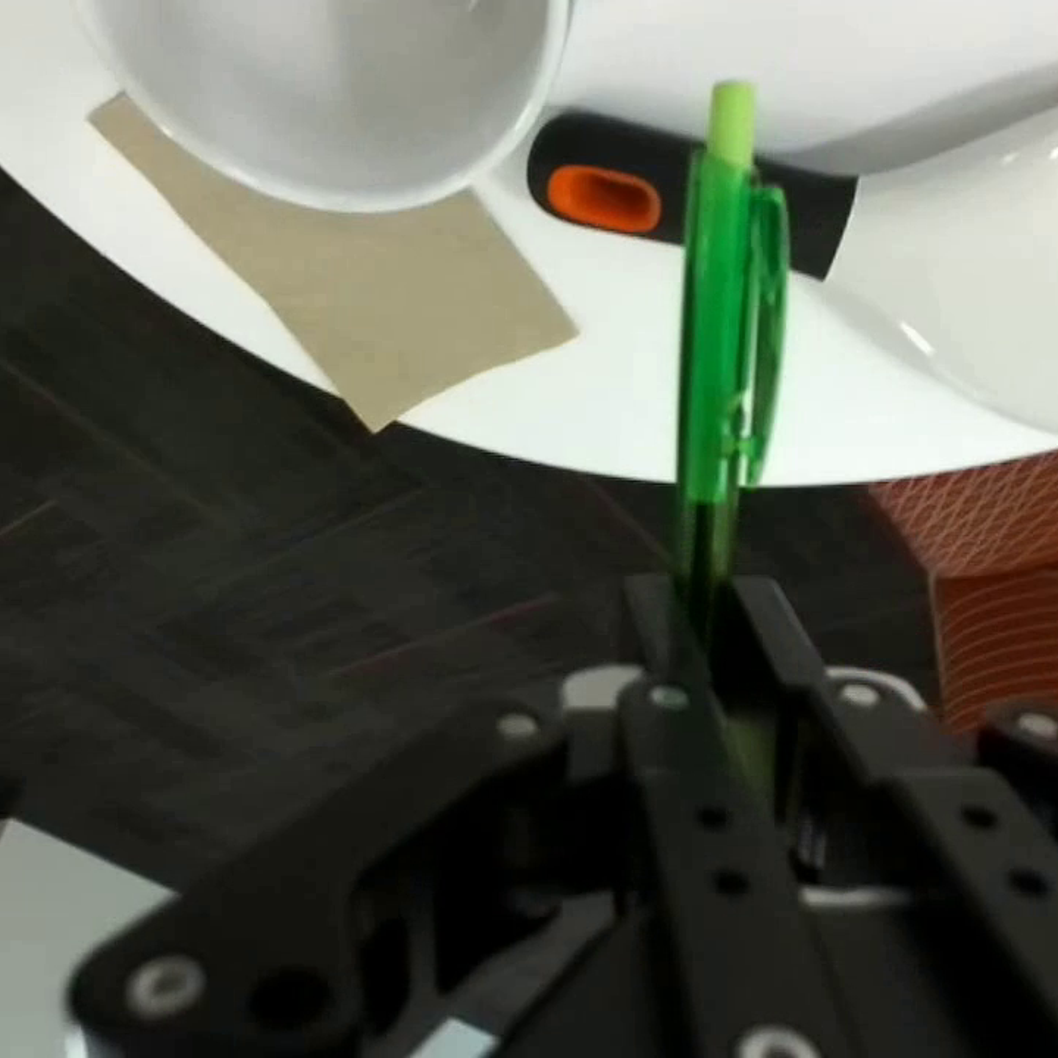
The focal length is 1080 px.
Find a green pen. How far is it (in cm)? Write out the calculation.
Position in the image: (710, 453)
Edges: (725, 581), (742, 82)
Size in pixels = sqrt((742 - 725)^2 + (581 - 82)^2) = 499 px
True size ≈ 7.0 cm
Depth = focal length * true size / size in pixels = 1080 * 7.0 / 499 = 15.2 cm
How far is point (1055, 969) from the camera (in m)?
0.076
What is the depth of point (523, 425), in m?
0.473
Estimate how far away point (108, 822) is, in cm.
331.0
